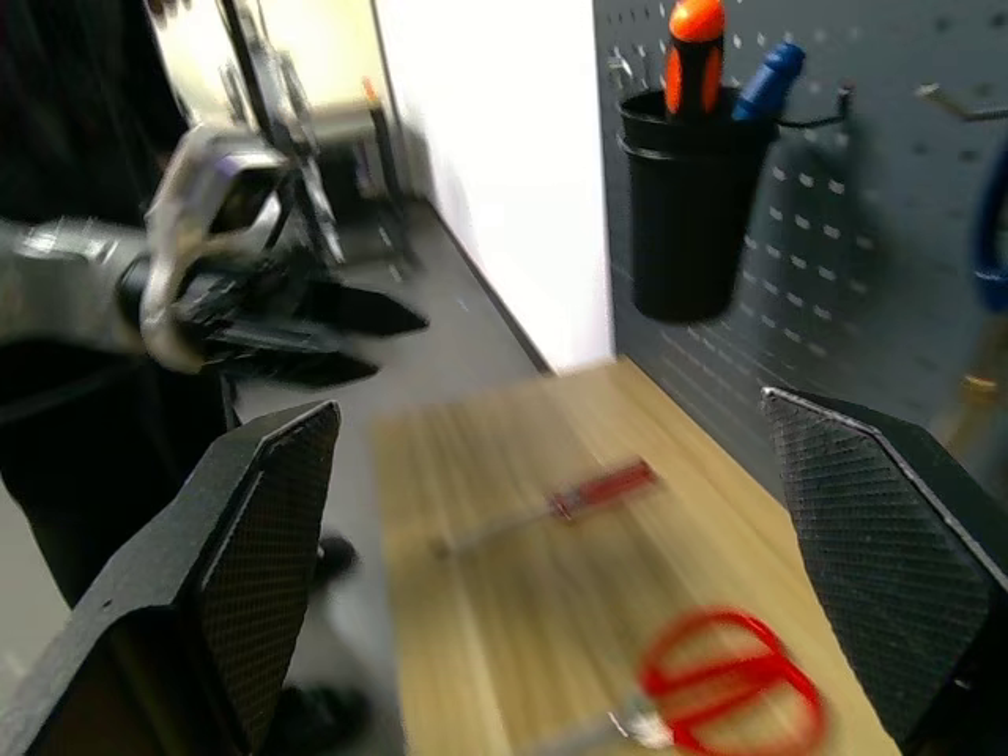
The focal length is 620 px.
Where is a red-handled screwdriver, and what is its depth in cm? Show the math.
Position in the image: (695, 63)
Opposite edges: (668, 57), (722, 60)
Size in the image = √((722 - 668)² + (60 - 57)²) = 54 px
Real size ≈ 2.4 cm
Distance from the camera = focal length · real size / size in the image = 620 · 2.4 / 54 = 27.6 cm
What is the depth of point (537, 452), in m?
0.546
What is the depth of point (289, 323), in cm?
27.2
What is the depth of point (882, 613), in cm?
7.3
